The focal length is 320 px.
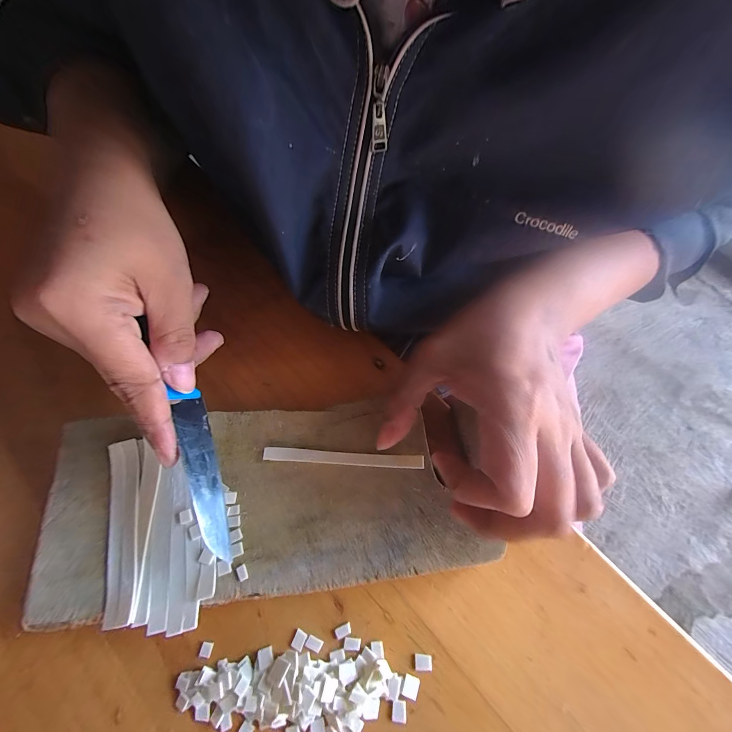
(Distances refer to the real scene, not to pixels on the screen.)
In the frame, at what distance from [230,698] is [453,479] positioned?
15.6cm

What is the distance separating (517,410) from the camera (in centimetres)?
13.7

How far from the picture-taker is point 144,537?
174 mm

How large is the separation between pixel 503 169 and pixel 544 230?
1.57 inches

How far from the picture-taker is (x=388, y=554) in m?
0.174

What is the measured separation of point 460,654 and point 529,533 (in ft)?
0.294

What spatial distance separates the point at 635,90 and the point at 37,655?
1.300ft

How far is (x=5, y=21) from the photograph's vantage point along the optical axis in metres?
0.219

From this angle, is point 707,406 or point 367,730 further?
point 707,406

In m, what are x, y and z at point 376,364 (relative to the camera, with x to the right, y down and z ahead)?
(0.008, -0.001, 0.227)

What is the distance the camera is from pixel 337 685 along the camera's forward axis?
0.526ft

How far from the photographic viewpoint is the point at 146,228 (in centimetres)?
15.9

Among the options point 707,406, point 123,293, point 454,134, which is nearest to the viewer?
point 123,293

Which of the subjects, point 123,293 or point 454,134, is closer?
point 123,293

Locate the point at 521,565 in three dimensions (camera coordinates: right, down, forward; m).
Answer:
(0.090, 0.115, 0.187)

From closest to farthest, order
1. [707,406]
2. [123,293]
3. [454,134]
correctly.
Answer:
[123,293], [454,134], [707,406]

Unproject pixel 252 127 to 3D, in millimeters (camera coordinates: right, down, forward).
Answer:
(-52, -109, 147)

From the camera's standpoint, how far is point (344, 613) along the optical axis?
0.177 meters

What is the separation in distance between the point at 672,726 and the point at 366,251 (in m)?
0.287

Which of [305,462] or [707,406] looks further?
[707,406]

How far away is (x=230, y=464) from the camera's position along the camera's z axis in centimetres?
19.2

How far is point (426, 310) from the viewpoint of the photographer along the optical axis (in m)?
0.215

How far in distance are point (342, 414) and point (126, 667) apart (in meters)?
0.171
